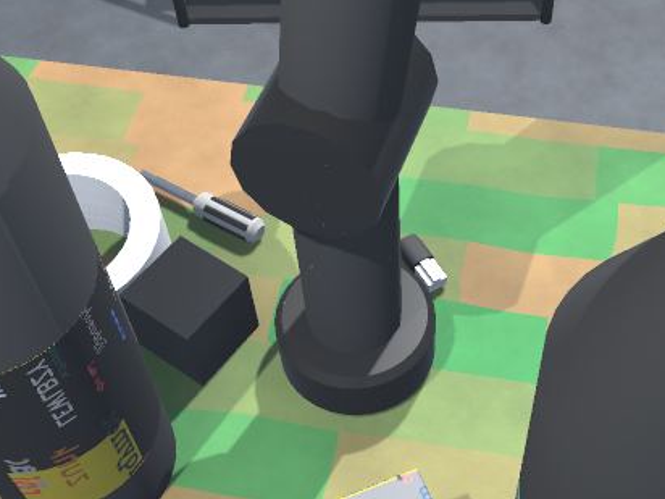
Q: which one is more distant the screwdriver at <215, 210> or the spot at pixel <510, 65>
A: spot at pixel <510, 65>
Q: depth from camera for the spot at pixel <199, 225>
Measure in millimeters.
A: 609
Q: Could you estimate how far the spot at pixel <263, 52> is from the camera? Measure in millimeters.
A: 1791
Q: Is the spot at pixel <108, 452> more in the foreground than the spot at pixel <207, 280>?
A: Yes
